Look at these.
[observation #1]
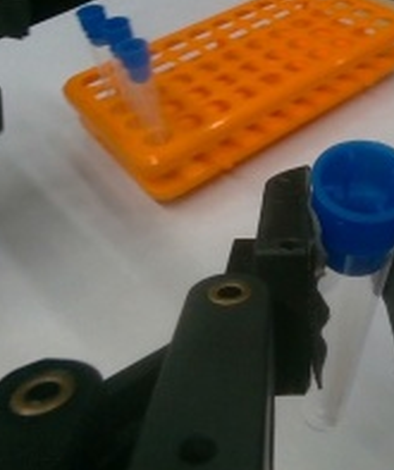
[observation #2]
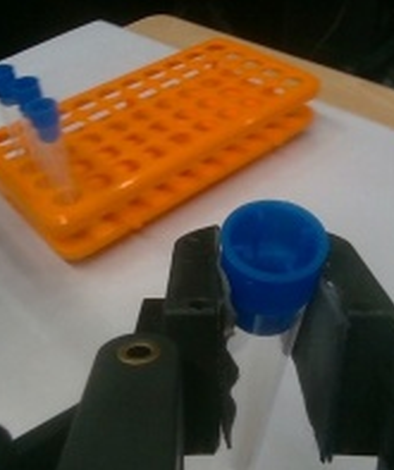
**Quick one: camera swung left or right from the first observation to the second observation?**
right

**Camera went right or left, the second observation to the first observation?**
left

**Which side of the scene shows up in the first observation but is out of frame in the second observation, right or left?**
left

